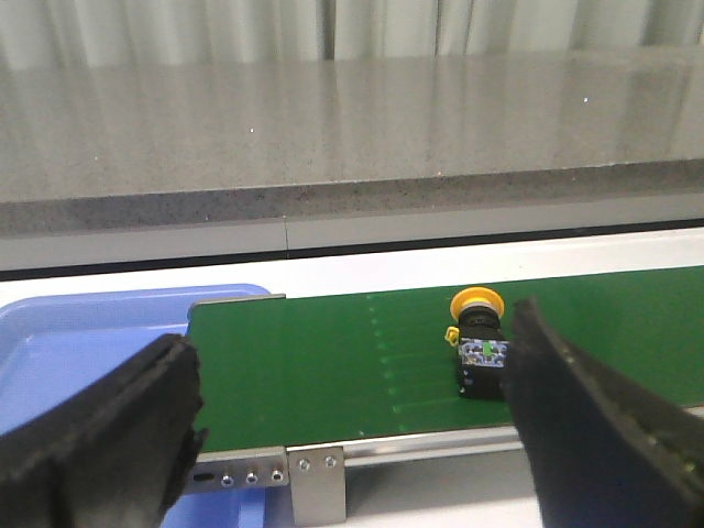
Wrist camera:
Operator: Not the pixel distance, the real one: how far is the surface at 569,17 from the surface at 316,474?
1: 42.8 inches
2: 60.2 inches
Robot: 1
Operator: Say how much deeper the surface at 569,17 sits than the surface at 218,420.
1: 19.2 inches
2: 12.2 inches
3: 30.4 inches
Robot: 3
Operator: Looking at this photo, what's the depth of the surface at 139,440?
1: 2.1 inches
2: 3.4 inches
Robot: 2
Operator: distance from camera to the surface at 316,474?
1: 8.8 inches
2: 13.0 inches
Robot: 2
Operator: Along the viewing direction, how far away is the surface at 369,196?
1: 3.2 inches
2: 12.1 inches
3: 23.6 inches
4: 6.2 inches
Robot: 3
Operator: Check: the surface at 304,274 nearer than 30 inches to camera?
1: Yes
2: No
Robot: 1
